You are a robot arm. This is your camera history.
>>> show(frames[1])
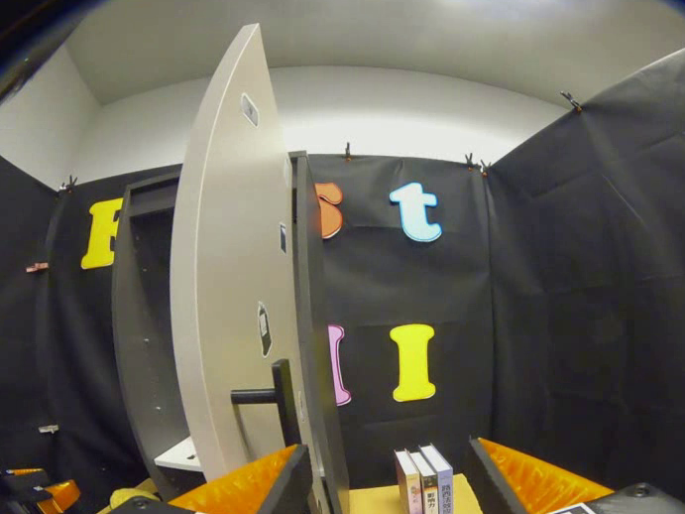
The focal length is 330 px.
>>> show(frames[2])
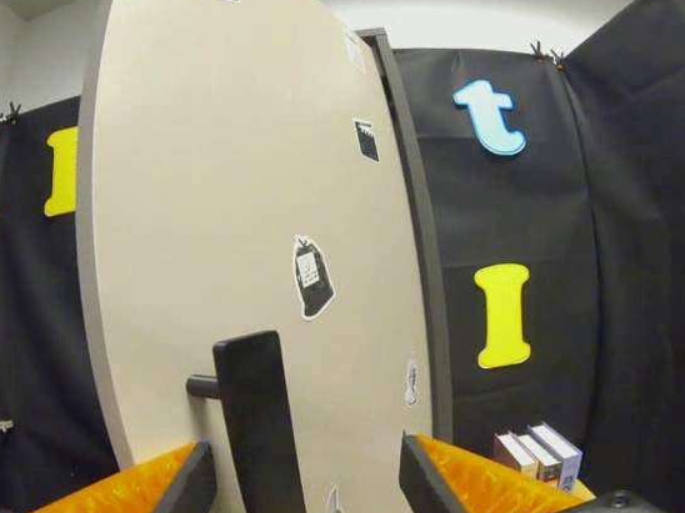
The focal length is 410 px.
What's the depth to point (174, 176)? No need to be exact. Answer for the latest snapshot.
Roughly 152 millimetres
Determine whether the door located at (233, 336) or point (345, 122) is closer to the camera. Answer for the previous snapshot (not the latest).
The door located at (233, 336)
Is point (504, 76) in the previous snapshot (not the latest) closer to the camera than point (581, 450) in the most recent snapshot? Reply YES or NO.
NO
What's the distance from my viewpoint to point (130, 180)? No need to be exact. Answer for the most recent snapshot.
Roughly 131 millimetres
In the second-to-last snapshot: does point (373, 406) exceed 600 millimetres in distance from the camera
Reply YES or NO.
YES
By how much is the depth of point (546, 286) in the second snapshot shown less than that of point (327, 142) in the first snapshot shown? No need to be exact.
379 millimetres
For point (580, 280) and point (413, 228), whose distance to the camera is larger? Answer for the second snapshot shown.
Point (580, 280)
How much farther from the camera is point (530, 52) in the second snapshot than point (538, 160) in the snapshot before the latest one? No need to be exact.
291 millimetres
